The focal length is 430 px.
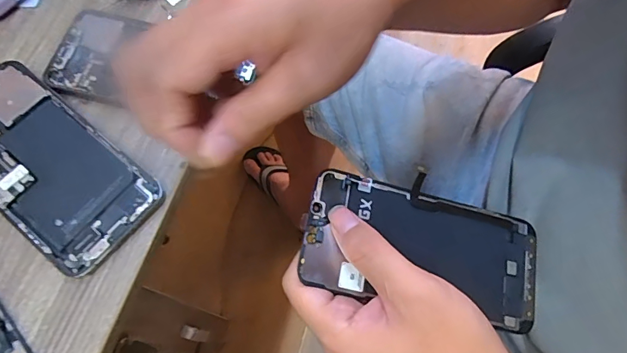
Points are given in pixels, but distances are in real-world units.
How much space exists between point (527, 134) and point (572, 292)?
125mm

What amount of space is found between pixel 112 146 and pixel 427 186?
33.0 centimetres

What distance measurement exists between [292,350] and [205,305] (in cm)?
21.8

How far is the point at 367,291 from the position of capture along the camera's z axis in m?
0.259

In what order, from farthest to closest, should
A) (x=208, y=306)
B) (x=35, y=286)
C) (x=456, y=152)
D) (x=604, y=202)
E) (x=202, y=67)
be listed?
(x=208, y=306)
(x=456, y=152)
(x=604, y=202)
(x=35, y=286)
(x=202, y=67)

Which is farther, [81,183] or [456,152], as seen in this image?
[456,152]

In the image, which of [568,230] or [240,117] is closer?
[240,117]

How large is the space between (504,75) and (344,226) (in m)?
0.358

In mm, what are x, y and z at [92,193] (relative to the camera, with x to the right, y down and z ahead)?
(-142, 11, 277)

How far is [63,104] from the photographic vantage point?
30.1 cm

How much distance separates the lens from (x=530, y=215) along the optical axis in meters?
0.340

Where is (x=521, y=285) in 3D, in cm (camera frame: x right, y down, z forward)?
(13.6, 7.2, 28.1)

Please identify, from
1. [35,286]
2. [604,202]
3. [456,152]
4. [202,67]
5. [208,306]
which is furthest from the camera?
[208,306]

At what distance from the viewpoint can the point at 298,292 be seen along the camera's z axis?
248mm

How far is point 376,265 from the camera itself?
0.229 m

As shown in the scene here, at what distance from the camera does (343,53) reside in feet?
0.695

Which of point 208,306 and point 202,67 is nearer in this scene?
point 202,67

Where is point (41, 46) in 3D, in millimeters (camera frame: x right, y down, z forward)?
(-209, -100, 329)

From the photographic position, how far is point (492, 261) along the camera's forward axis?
28.5cm

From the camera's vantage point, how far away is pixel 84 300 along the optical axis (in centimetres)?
26.1

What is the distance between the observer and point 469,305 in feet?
0.766

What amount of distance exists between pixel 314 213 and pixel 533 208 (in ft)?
0.617

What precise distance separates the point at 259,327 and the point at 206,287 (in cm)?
15.3
